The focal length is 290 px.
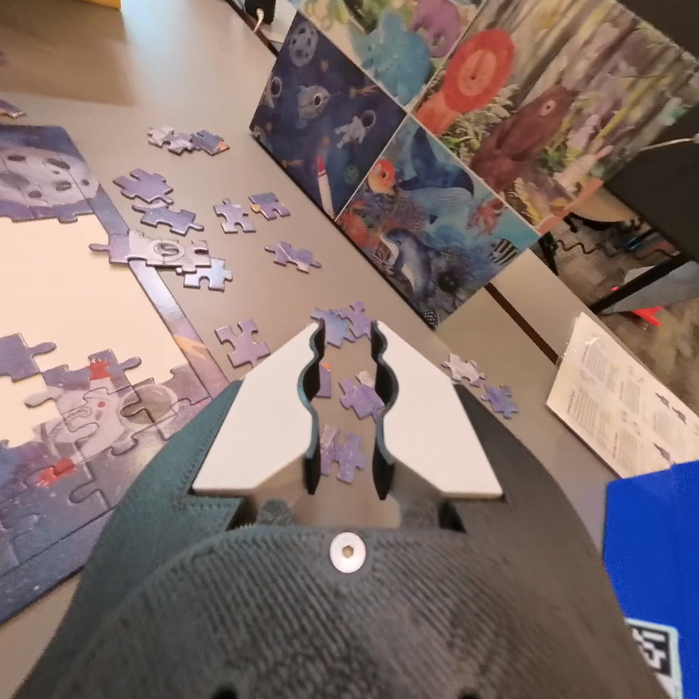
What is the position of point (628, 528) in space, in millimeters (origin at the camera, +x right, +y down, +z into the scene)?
(216, 139, 227)

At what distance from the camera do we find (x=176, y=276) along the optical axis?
21.3 centimetres

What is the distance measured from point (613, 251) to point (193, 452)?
12.874 feet

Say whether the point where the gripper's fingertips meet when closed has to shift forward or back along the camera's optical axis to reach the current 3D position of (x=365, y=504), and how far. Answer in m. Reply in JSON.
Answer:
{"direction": "forward", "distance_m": 0.032}

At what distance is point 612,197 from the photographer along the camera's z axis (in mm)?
225

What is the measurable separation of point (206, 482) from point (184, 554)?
0.01 m

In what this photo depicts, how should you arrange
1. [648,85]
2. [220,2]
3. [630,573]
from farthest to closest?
[220,2] > [630,573] > [648,85]

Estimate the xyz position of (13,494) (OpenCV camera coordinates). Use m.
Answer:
(-0.149, 0.065, 0.130)

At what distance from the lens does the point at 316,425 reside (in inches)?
3.08

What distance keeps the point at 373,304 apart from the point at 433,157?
132mm

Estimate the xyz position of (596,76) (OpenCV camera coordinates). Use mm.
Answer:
(161, -178, 191)

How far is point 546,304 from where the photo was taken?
15.57 inches

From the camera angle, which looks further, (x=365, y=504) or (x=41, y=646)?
(x=365, y=504)

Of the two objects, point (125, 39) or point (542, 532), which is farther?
point (125, 39)

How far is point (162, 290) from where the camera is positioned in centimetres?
20.2

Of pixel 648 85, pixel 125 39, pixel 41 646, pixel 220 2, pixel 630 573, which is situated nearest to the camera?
pixel 41 646

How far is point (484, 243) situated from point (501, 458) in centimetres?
22.3

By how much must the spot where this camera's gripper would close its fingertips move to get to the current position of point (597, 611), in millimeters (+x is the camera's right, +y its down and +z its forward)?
(39, 56, -106)

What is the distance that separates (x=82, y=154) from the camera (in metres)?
0.23

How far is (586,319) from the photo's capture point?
1.359 feet

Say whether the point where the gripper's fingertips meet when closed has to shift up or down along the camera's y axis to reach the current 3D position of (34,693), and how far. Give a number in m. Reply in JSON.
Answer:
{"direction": "down", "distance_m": 0.060}

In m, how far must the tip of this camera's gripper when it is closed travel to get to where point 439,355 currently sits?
0.15

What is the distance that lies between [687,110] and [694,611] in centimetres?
29.3

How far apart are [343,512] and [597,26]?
34.4 cm

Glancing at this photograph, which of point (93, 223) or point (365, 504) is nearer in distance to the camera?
point (365, 504)

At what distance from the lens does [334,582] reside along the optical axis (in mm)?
46

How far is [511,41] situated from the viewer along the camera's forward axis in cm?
20.7
